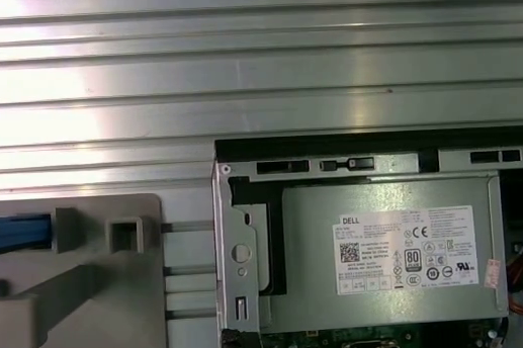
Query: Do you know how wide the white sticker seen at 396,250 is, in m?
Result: Roughly 0.04 metres.
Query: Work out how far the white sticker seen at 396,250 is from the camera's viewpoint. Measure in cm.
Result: Approximately 21 centimetres.
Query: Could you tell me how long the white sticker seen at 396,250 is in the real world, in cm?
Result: That's around 8 centimetres.
